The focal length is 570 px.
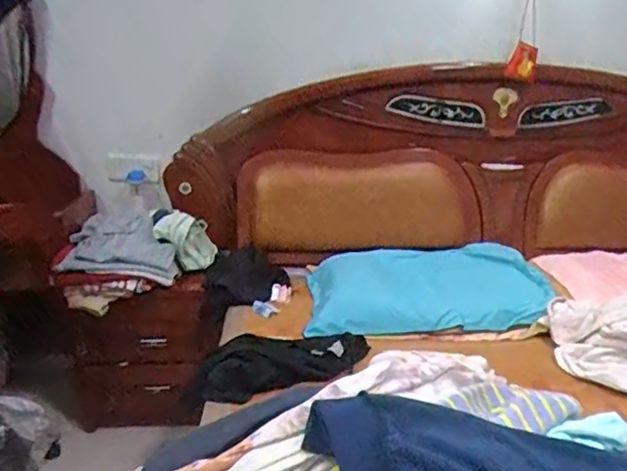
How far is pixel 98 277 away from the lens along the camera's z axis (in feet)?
4.961

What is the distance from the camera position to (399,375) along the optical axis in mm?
769

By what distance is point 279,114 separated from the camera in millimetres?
1804

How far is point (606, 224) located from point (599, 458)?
1375 mm

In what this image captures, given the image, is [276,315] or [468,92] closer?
[276,315]

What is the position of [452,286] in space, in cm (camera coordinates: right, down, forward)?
(40.2, 14.6, 162.7)

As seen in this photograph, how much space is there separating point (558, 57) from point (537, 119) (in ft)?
0.713

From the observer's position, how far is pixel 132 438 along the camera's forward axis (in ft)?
4.982

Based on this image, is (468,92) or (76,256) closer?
(76,256)

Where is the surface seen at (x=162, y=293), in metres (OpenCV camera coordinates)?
(-0.422, 0.162, 1.618)

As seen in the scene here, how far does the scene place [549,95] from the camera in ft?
5.990

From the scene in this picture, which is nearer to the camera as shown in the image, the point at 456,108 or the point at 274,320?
the point at 274,320

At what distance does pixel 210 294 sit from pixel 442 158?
0.888 meters

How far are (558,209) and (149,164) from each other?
1338mm

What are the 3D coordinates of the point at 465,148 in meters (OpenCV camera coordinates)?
(0.514, -0.293, 1.897)

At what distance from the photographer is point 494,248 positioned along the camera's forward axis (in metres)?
1.818

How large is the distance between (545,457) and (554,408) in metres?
0.138

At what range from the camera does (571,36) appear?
1.847 m

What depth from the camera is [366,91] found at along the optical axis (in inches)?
71.72

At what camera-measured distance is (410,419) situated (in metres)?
0.664

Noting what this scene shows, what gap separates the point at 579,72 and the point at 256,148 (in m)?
1.067
